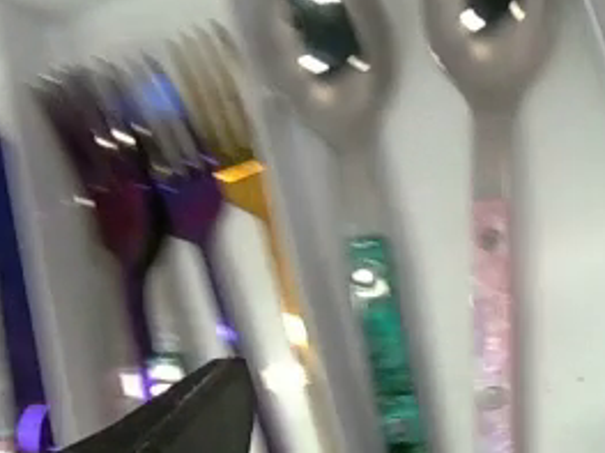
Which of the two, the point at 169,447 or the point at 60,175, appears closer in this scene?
the point at 169,447

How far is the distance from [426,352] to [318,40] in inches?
3.96

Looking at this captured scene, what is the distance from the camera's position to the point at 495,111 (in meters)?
0.275

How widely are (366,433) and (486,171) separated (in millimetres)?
87

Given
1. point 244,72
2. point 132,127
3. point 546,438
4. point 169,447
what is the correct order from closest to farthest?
1. point 169,447
2. point 546,438
3. point 244,72
4. point 132,127

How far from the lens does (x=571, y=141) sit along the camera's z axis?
267mm

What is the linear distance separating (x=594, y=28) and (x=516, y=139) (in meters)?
0.041

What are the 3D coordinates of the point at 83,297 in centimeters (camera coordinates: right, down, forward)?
(-6.9, 2.3, 30.4)

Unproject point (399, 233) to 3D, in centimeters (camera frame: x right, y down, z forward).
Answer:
(3.0, 0.2, 28.0)

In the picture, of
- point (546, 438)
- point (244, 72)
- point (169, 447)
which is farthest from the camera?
point (244, 72)

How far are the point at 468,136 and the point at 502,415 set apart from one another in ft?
0.281

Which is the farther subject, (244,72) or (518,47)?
(244,72)

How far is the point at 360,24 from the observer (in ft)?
0.918

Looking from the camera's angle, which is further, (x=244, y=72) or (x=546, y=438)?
(x=244, y=72)

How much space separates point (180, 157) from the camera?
30.6cm

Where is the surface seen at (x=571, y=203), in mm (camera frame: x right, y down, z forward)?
(81, -7, 264)

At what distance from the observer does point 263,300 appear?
29.1 cm

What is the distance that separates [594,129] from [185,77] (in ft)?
0.439

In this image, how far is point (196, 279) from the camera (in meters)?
0.300

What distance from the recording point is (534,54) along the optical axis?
0.887 ft

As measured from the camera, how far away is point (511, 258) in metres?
0.267

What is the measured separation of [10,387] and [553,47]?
20.8 cm

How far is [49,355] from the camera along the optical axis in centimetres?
28.5
